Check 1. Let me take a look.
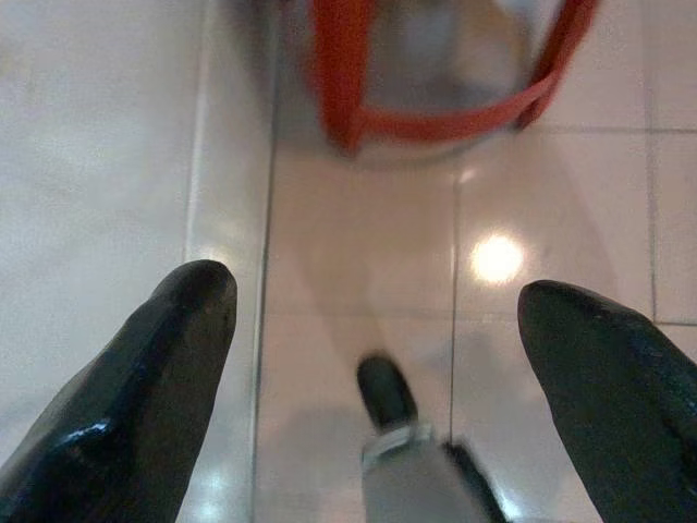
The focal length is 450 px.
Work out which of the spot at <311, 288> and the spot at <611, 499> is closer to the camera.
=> The spot at <611, 499>.
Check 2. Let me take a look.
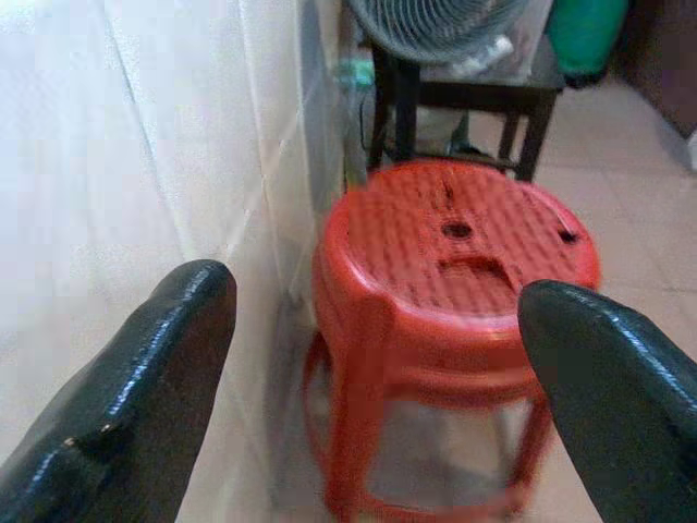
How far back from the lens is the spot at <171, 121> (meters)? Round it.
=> 0.28 m.
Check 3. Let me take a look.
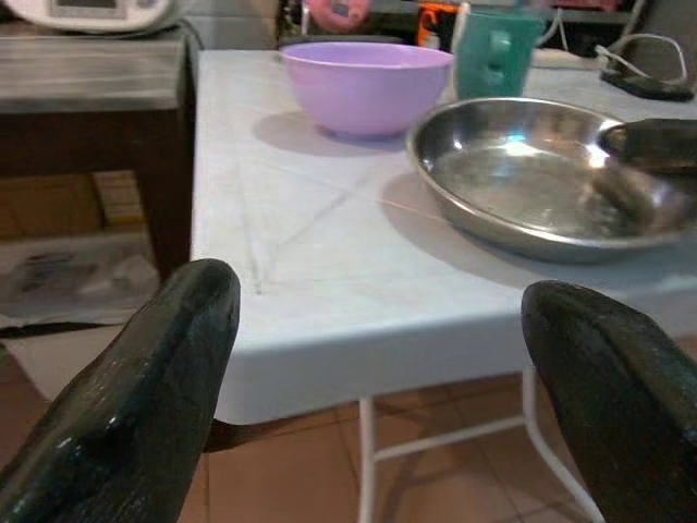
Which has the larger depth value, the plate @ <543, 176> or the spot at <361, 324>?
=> The plate @ <543, 176>.
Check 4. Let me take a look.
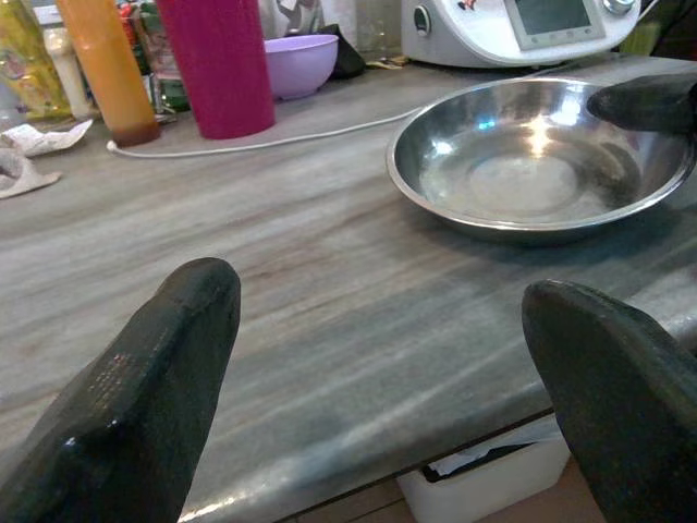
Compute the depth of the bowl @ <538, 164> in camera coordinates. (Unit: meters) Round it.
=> 0.28 m.
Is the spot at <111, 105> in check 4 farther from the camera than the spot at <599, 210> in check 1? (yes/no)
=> No.
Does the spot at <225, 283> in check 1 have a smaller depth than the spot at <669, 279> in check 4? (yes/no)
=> Yes.
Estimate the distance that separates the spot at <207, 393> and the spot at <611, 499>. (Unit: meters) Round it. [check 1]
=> 0.07 m.
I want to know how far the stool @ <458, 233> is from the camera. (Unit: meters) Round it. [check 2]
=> 0.47 m.
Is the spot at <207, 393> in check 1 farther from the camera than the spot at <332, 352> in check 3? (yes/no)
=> No.
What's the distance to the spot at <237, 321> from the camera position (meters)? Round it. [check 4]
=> 0.10 m.
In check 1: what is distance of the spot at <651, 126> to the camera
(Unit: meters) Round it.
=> 0.64 m.
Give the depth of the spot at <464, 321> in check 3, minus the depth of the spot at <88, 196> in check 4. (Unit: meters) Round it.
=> -0.17 m.
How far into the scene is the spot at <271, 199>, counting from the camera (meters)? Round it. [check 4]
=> 0.31 m.
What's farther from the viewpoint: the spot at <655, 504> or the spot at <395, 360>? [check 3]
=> The spot at <395, 360>.
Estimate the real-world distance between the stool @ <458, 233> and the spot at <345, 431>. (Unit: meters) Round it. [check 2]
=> 0.26 m.
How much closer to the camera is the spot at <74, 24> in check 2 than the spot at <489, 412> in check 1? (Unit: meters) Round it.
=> 0.42 m.
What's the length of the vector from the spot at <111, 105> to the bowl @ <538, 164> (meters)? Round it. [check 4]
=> 0.41 m.
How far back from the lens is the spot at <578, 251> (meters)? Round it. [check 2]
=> 0.45 m.
